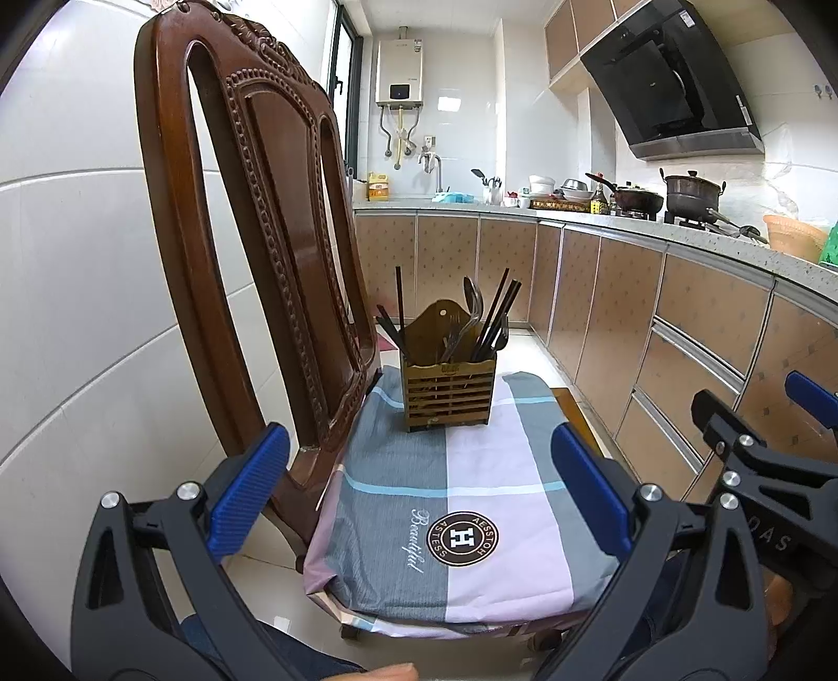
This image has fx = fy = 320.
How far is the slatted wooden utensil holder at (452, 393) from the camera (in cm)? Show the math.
Physical size: about 14.2 cm
Edge pixels: (400, 368), (496, 359)
Apparent size = sqrt((496 - 400)^2 + (368 - 359)^2) = 96 px
Depth = focal length * physical size / apparent size = 320 * 14.2 / 96 = 47.3 cm
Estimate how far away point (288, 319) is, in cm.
31.0
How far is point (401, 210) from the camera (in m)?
1.844
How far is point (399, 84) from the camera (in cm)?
182.3
